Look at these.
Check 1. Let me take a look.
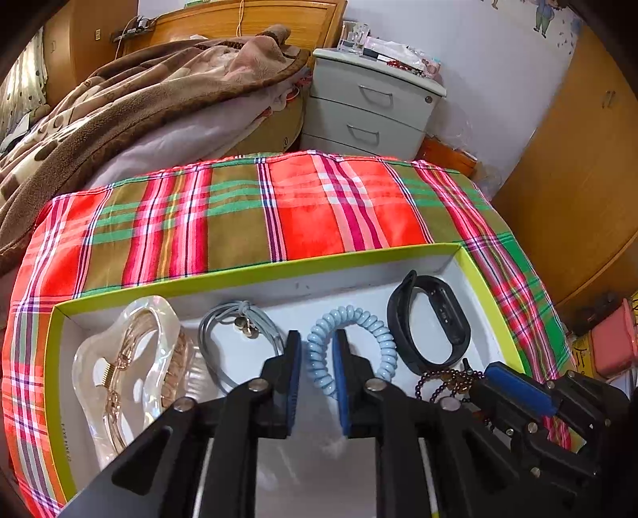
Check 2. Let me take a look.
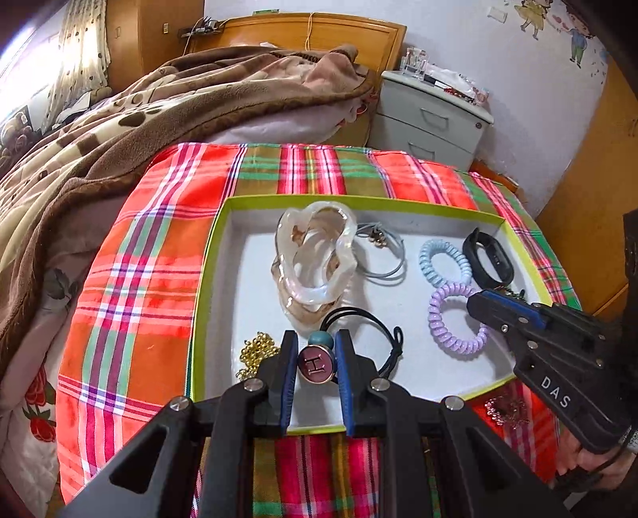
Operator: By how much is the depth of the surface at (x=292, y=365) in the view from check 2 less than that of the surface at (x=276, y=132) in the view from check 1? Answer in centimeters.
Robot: 50.8cm.
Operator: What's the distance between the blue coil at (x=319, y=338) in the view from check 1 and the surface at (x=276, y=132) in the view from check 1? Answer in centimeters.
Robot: 65.2cm.
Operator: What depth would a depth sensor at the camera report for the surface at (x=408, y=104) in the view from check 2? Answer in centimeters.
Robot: 63.3cm.
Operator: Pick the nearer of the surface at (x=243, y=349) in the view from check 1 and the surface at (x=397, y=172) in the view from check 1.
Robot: The surface at (x=243, y=349) in the view from check 1.
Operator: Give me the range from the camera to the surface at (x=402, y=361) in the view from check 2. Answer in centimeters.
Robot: 14.0cm.
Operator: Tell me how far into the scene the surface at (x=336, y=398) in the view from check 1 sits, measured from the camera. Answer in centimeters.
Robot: 11.7cm.
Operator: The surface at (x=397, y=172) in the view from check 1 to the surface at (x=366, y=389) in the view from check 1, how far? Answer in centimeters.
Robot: 23.4cm.
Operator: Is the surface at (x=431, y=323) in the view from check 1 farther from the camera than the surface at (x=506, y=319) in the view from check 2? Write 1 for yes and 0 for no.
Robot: 1
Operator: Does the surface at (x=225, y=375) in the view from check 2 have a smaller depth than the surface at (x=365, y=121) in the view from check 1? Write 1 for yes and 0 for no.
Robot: 1
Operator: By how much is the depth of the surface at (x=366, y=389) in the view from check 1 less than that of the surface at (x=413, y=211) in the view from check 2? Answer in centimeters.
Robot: 11.8cm.
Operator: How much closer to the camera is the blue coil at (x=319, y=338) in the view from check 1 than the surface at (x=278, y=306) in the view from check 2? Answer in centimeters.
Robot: 2.2cm.
